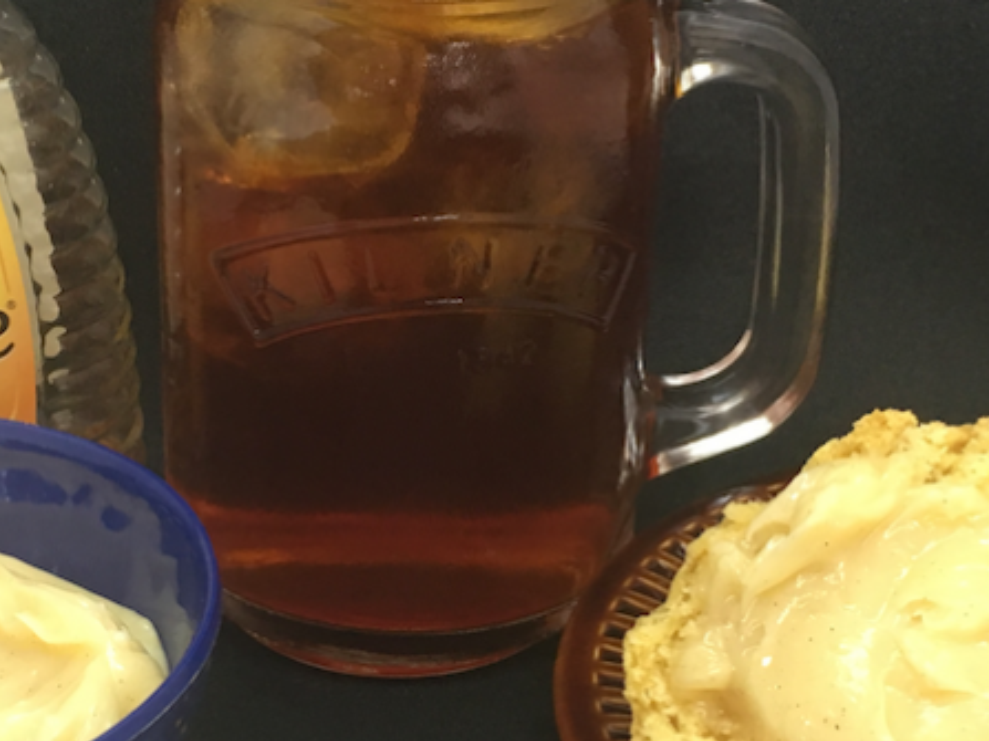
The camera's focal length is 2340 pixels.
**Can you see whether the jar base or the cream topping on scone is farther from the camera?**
jar base

